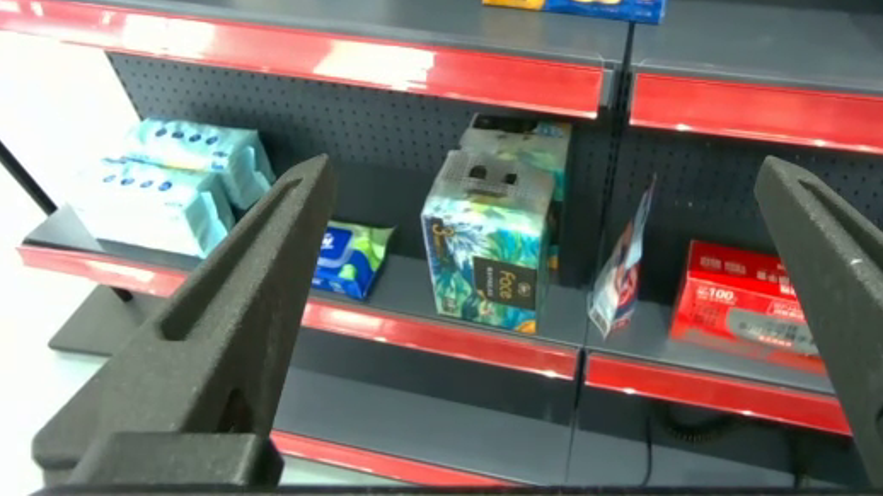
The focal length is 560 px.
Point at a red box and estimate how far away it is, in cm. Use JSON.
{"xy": [737, 280], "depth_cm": 64.2}
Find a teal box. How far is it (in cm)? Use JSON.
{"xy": [486, 205], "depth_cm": 61.4}
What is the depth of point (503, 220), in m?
0.601
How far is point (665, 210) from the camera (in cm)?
85.2
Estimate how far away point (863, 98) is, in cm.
40.7
